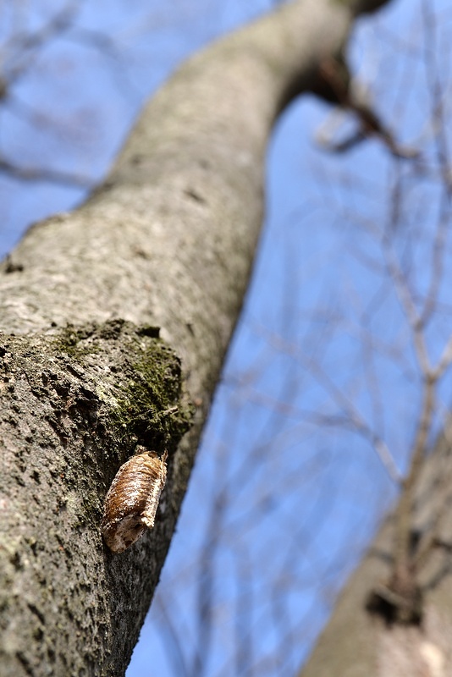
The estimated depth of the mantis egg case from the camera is 7 inches.
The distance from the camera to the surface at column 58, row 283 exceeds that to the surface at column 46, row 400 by 2 inches.
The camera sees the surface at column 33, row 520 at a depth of 7 inches.
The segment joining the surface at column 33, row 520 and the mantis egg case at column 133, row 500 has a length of 1 inch.
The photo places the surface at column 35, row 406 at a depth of 7 inches.
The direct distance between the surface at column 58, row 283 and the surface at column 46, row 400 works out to 2 inches.
